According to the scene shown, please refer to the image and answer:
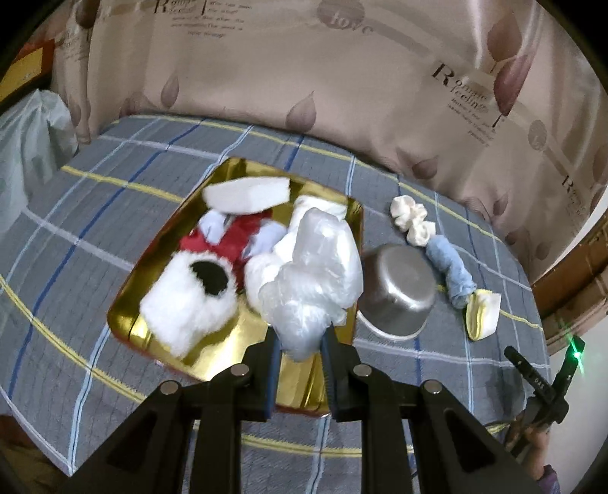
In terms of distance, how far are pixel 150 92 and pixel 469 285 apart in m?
0.72

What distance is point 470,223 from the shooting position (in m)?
0.44

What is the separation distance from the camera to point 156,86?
13.09 inches

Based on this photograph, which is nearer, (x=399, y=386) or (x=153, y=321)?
(x=399, y=386)

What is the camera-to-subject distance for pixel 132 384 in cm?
13.6

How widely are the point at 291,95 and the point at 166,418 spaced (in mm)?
475

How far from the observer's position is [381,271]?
23.2 cm

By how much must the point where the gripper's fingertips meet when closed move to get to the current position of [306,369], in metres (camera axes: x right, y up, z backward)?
(0.006, -0.060, -0.062)

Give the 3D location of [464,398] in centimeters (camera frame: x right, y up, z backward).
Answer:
(21.0, -17.3, -20.4)

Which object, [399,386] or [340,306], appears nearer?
[399,386]

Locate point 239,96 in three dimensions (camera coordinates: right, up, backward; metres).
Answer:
(-0.118, 0.329, -0.365)

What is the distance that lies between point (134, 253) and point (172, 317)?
12.0cm

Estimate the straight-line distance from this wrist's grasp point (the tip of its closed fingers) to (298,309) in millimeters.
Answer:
25

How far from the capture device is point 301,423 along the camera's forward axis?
0.16m

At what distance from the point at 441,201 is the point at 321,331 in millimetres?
482

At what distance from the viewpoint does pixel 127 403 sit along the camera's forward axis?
0.407 feet

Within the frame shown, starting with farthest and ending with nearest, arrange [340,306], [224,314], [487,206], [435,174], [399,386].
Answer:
[487,206] > [435,174] > [224,314] > [340,306] > [399,386]

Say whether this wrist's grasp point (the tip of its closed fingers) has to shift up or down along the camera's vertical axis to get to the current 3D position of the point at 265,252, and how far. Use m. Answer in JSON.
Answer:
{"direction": "up", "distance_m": 0.044}

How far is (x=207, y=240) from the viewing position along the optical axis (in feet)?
0.63

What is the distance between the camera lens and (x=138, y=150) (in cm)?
29.4

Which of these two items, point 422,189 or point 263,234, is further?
point 422,189

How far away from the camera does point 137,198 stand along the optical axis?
0.793 feet

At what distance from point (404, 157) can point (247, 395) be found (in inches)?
19.56

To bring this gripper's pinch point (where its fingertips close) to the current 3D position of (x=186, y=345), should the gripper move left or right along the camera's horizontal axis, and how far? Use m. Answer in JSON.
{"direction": "left", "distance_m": 0.079}

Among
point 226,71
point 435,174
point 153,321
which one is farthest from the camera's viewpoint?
point 435,174

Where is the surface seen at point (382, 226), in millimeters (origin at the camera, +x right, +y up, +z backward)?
(127, 56, -341)

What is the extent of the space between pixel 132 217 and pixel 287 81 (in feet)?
1.16
